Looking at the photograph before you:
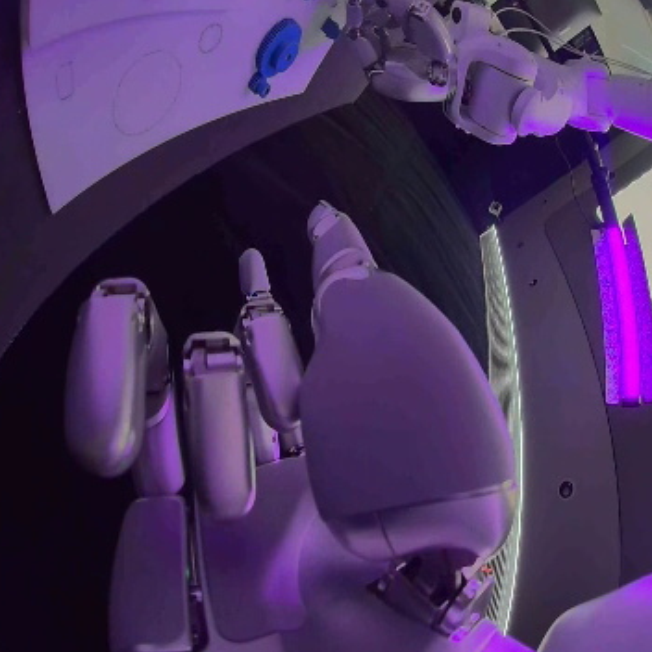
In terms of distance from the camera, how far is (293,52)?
0.213 m

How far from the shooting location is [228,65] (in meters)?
0.178

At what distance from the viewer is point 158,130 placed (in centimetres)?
16.7

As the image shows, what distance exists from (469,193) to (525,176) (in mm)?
787

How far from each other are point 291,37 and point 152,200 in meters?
0.225

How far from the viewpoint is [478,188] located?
248.4 centimetres

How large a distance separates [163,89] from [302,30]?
0.611 feet

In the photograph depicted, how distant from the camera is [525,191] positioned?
234.4 centimetres

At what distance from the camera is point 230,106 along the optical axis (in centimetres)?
23.6

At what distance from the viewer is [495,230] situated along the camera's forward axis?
2.569m

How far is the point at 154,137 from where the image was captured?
170mm

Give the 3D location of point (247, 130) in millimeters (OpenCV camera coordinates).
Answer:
(-125, -248, 338)

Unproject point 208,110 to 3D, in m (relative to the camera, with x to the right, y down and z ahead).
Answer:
(-0.125, -0.182, 0.208)

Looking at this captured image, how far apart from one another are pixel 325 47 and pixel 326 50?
0.054 feet

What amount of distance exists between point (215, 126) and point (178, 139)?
63 mm

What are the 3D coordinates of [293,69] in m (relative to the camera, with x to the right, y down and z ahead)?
(-0.045, -0.291, 0.280)

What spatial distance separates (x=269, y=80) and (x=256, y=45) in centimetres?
8.1

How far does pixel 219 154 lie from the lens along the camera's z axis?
319 millimetres
